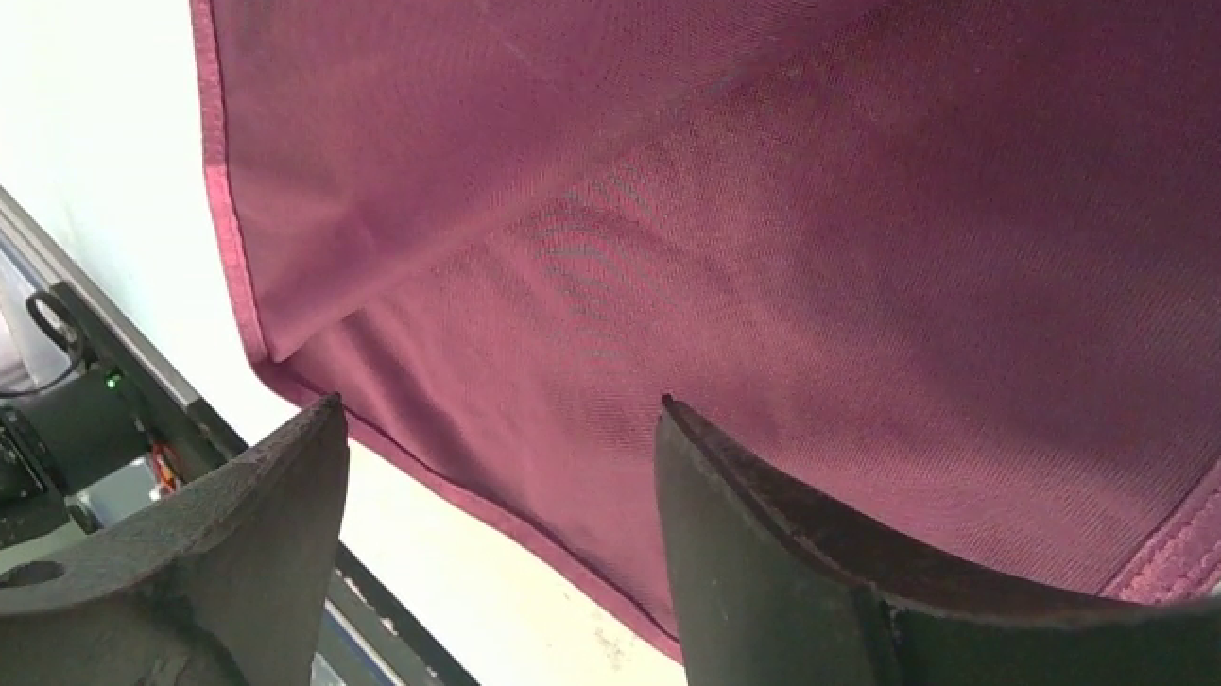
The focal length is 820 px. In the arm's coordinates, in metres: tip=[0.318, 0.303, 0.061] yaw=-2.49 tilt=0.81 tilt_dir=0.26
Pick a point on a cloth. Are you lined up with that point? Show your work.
Cloth: at (798, 144)
Going straight down, the gripper lands at: (651, 308)
Gap right in the image ≈ 0.025 m
Gap up in the image ≈ 0.046 m
Image right, in the arm's axes = (cos(yaw), sin(yaw)) = (cos(-2.49), sin(-2.49)) = (-0.795, -0.606)
Image up, in the arm's axes = (-sin(yaw), cos(yaw)) = (0.606, -0.795)
Move = gap right × image right + gap up × image up = 0.025 × (-0.795, -0.606) + 0.046 × (0.606, -0.795) = (0.008, -0.052) m
New position = tip + move = (0.318, 0.303) + (0.008, -0.052) = (0.326, 0.251) m
Length of the move = √(0.008² + (-0.052)²) = 0.053 m
Lined up (within 0.02 m)? 0.053 ≥ 0.02, so no
